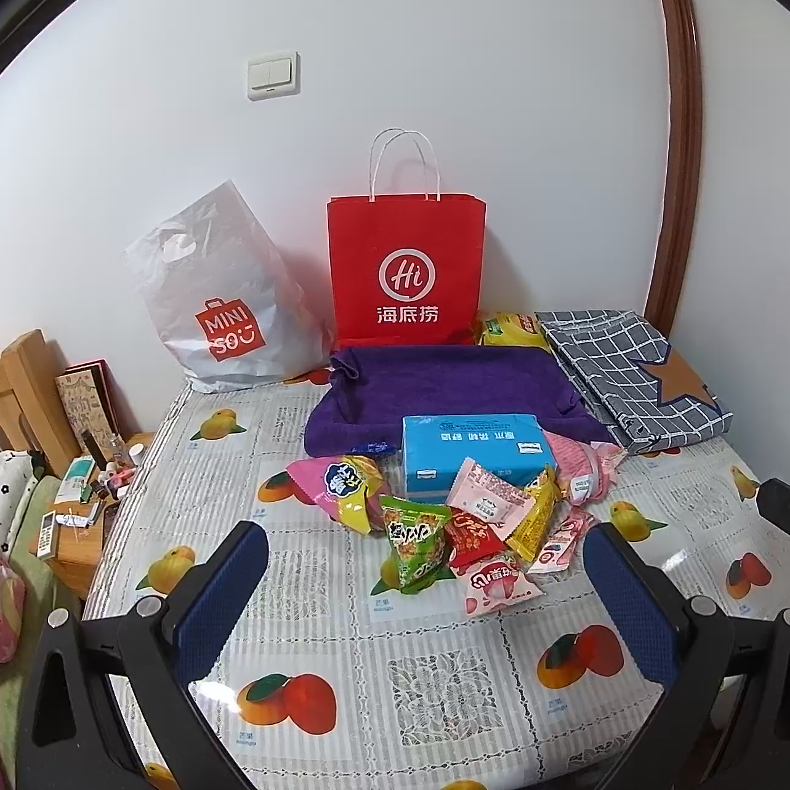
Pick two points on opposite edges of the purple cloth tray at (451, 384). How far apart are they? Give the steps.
Actual size ≈ 35.2 cm
Opposite edges: (317, 404), (578, 392)
Size in the image = sqrt((578 - 317)^2 + (404 - 392)^2) = 261 px
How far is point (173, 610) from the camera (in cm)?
6.1
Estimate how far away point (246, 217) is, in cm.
41.8
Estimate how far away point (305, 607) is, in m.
0.288
